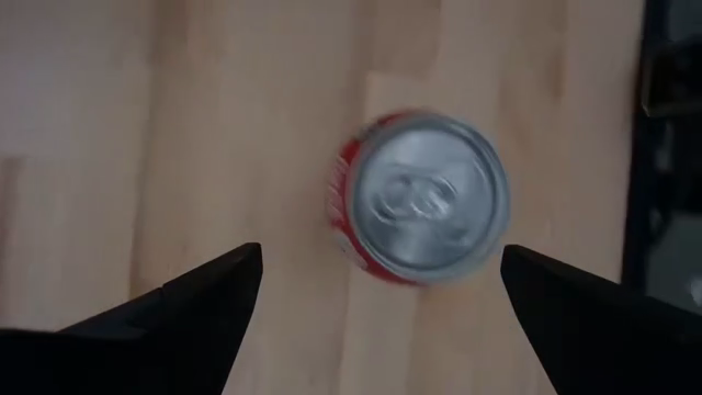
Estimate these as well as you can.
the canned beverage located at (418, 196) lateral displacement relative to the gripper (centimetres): 1.1 to the right
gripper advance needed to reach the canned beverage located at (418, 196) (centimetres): 1.5
